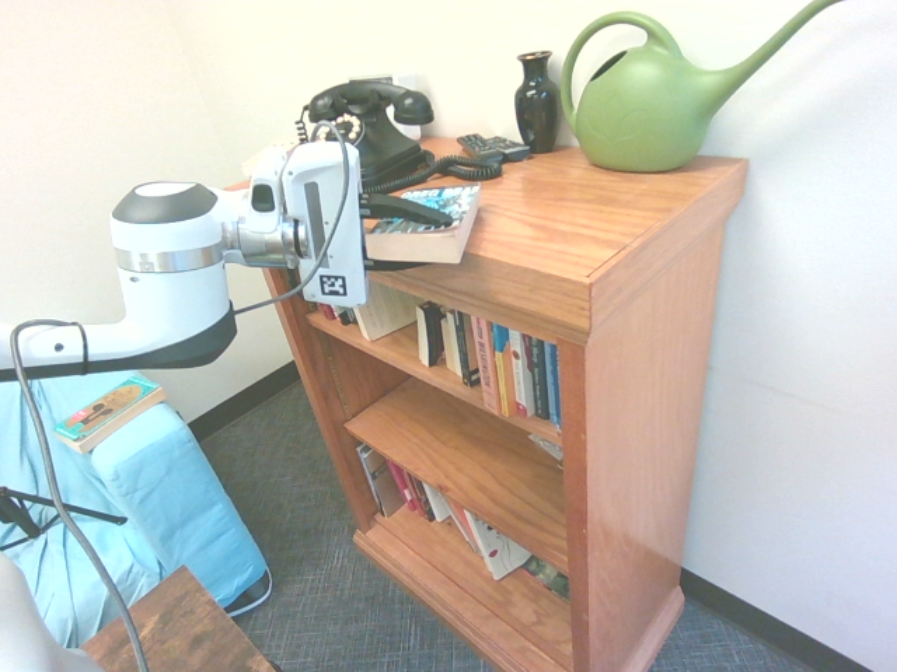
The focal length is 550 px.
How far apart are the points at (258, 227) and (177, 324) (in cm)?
12.9
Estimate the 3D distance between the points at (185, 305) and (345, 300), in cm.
19.4
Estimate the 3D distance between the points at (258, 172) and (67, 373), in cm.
25.4
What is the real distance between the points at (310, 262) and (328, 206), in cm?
8.2
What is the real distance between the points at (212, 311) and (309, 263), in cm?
13.0
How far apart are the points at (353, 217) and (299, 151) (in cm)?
8.4
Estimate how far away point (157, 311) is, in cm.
52.2
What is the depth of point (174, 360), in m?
0.540
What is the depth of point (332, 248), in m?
0.621
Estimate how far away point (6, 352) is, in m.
0.462
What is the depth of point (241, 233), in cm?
58.4
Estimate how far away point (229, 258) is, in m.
0.610
